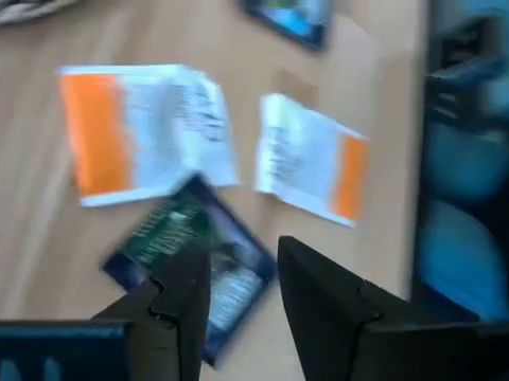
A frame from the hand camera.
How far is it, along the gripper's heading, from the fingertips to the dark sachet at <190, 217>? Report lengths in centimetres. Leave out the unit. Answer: 6.2
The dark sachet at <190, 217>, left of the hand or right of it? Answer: left
